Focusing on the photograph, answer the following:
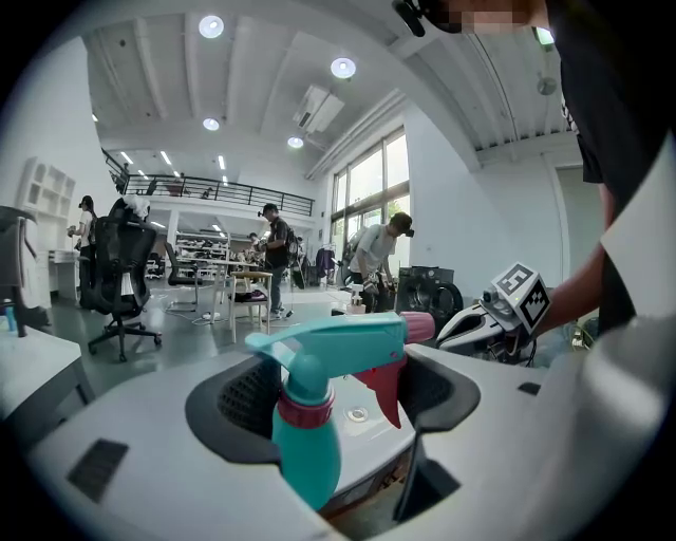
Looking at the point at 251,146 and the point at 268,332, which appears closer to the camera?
the point at 268,332

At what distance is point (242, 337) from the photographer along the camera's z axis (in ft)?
4.863

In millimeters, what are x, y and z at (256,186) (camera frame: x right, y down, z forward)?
(-3312, -3344, 5629)

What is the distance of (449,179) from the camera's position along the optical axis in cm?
224.6

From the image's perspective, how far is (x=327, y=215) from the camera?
249.55 inches

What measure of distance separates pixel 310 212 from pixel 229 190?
138.45 inches

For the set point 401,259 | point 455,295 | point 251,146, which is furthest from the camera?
point 251,146

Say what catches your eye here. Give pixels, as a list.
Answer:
- bottle [307, 444]

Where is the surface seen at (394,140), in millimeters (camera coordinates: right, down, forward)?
(1600, -3666, 3664)

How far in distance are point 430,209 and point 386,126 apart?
3.053m

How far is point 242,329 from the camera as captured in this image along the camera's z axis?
1.674m

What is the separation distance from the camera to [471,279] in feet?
6.614

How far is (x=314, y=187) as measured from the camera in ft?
22.884

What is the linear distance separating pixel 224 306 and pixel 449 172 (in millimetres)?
4488

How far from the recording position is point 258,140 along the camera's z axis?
5.140m

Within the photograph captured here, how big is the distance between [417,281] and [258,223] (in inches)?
247.04

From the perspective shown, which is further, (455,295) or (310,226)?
(310,226)

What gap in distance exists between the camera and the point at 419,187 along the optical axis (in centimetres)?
277.2
